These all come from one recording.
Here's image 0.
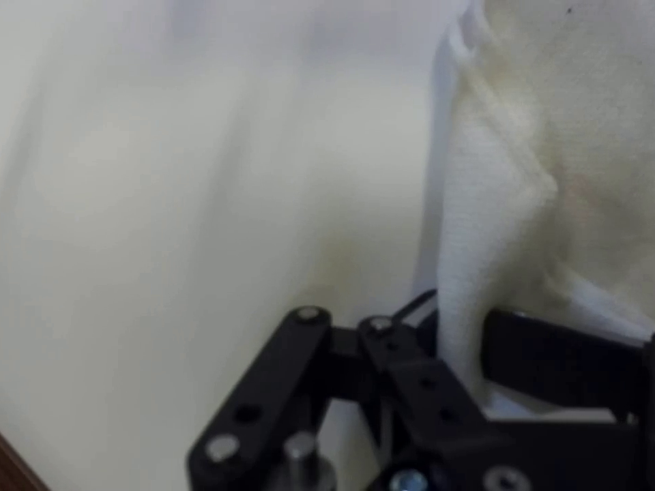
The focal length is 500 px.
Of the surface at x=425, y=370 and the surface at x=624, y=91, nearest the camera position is the surface at x=425, y=370.
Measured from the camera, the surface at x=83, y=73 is 16.5 centimeters away.
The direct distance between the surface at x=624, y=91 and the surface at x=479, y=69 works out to 4.6 centimeters.
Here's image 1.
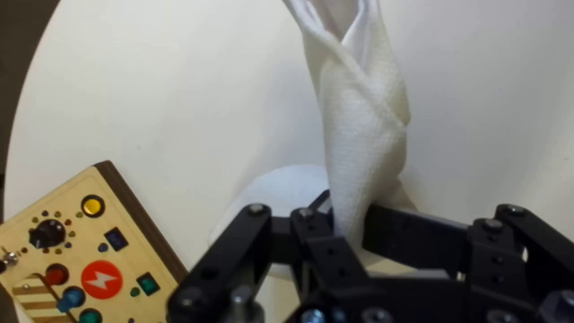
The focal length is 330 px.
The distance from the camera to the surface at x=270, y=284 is 34.7 centimeters.
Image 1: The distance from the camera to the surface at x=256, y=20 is 31.2 centimeters.
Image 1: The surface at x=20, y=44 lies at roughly 103.5 centimeters from the camera.
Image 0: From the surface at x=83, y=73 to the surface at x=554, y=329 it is 16.0 centimeters.
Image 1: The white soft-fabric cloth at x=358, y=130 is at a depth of 13.6 centimeters.
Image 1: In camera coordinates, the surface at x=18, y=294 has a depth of 31.6 centimeters.
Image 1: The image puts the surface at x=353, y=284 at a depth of 8.5 centimeters.
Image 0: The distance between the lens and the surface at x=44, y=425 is 16.8 centimeters.
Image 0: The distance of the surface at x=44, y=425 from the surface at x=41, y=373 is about 1.7 centimeters.
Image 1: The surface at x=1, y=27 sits 103.0 centimeters from the camera.
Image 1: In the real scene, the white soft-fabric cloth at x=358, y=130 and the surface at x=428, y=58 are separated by 22.0 centimeters, point to point.
